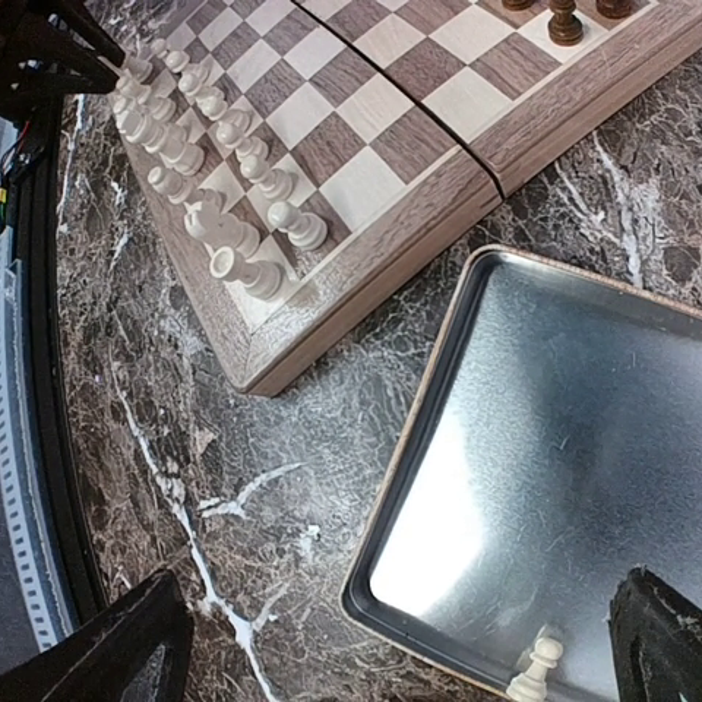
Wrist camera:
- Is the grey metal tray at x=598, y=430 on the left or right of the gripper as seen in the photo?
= right
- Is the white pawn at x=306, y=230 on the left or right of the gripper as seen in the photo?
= left
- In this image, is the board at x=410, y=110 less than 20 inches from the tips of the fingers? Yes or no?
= yes
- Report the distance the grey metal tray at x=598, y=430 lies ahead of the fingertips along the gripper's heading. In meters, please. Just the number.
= 0.090
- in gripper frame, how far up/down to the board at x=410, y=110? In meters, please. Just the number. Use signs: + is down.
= -0.095
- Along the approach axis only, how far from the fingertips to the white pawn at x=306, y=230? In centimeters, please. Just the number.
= 14.1
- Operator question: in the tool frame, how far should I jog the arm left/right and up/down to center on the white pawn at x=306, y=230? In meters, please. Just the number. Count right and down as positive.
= (-0.039, -0.046)
